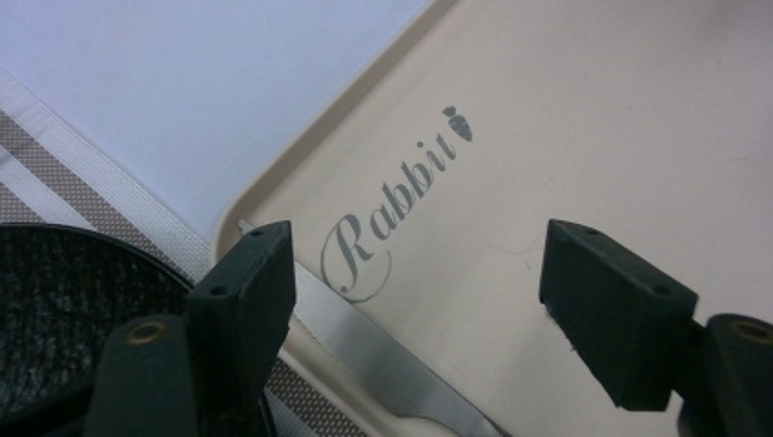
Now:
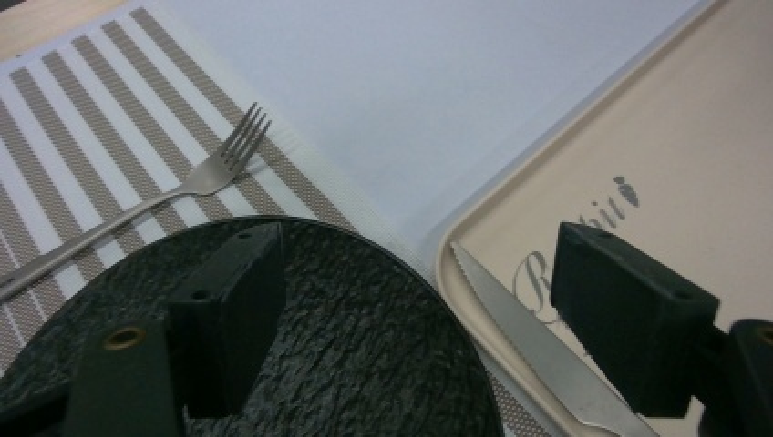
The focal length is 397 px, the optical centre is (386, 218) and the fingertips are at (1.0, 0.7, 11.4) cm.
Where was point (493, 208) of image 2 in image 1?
[296, 169]
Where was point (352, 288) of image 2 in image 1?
[101, 302]
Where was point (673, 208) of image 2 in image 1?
[511, 137]
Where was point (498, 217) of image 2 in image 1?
[303, 179]
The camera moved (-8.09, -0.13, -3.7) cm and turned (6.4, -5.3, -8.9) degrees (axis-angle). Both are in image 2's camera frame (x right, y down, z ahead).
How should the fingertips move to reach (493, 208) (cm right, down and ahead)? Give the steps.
In image 1: (296, 169)
Lens distortion: small
Corrected for the turn = (296, 169) rotated by (-6.4, 5.3, 8.9) degrees = (339, 204)
Parallax in x = 339 - 493 = -154 px
Pixels from centre = 339 - 386 = -47 px
Depth = (focal length * move right - pixels from centre * move ahead) / parallax = (397 * (-8.09) - (-47) * (-3.7)) / (-154) = (-3211.73 - 173.9) / (-154) = -3385.63 / (-154) = 22.0 cm
Right of the camera = (x - centre x) * depth / focal length = (493 - 386) * 22.0 / 397 = 5.9 cm
Down from the camera = (y - centre y) * depth / focal length = (208 - 218) * 22.0 / 397 = -0.6 cm
From the fingertips = (right, down, depth) - fingertips = (5.9, -0.6, 22.0) - (1.0, 0.7, 11.4) = (4.9, -1.3, 10.6) cm
If I closed now, would that point be between the fingertips? no
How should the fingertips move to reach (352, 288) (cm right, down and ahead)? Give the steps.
In image 1: (101, 302)
Lens distortion: small
Corrected for the turn = (101, 302) rotated by (-6.4, 5.3, 8.9) degrees = (135, 302)
Parallax in x = 135 - 352 = -217 px
Pixels from centre = 135 - 386 = -251 px
Depth = (focal length * move right - pixels from centre * move ahead) / parallax = (397 * (-8.09) - (-251) * (-3.7)) / (-217) = (-3211.73 - 928.7) / (-217) = -4140.43 / (-217) = 19.1 cm
Right of the camera = (x - centre x) * depth / focal length = (352 - 386) * 19.1 / 397 = -1.6 cm
Down from the camera = (y - centre y) * depth / focal length = (288 - 218) * 19.1 / 397 = 3.4 cm
From the fingertips = (right, down, depth) - fingertips = (-1.6, 3.4, 19.1) - (1.0, 0.7, 11.4) = (-2.6, 2.7, 7.7) cm
If I closed now, would that point be between the fingertips? no
